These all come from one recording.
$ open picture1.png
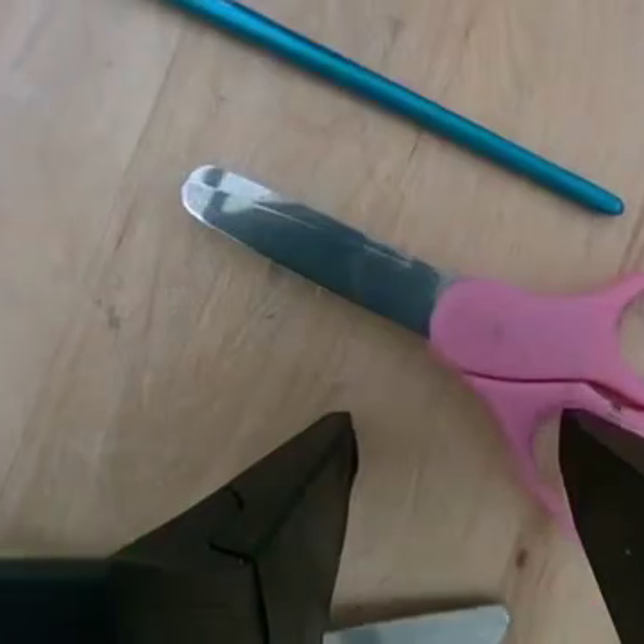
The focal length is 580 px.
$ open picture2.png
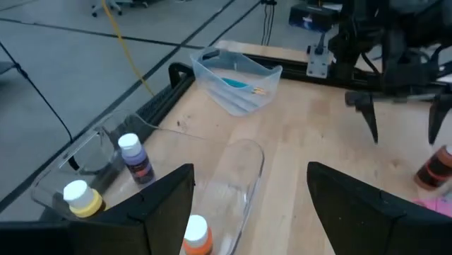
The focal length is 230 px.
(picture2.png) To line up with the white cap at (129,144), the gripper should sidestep left.
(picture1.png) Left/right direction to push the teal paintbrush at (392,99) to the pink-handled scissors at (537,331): right.
